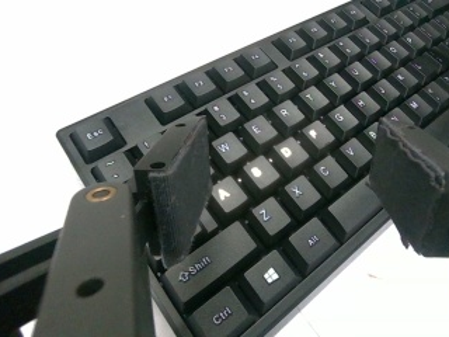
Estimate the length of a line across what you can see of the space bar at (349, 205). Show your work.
Real size ≈ 1.5 cm
Endpoints: (342, 197), (364, 222)
Size in pixels = √((364 - 342)² + (222 - 197)²) = 33 px
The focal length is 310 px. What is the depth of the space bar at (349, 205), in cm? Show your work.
Depth = focal length · real size / size in pixels = 310 · 1.5 / 33 = 14.1 cm
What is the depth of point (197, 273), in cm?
11.9
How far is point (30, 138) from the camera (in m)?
0.156
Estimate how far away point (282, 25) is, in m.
0.226
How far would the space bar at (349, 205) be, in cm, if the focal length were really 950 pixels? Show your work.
Depth = focal length · real size / size in pixels = 950 · 1.5 / 33 = 43.2 cm
